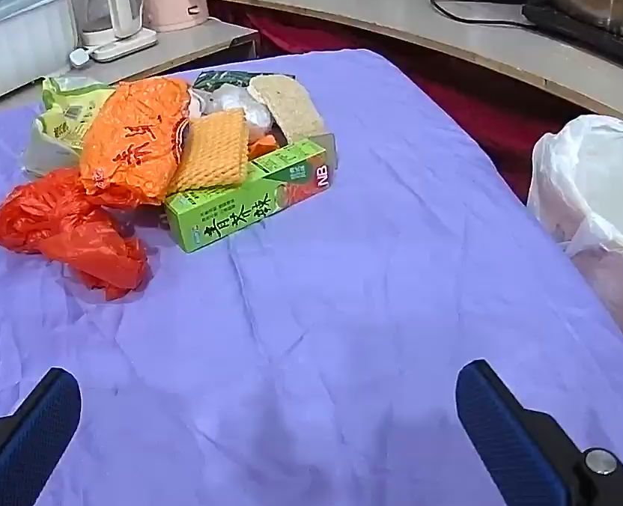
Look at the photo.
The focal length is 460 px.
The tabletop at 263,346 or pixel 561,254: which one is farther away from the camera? Pixel 561,254.
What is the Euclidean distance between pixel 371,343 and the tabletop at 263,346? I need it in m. 0.071 m.
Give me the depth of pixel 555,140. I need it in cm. 42.8 cm.
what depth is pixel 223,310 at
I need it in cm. 31.9 cm.
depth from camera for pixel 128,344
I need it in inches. 11.6 in.
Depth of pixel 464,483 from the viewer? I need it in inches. 9.0 in.
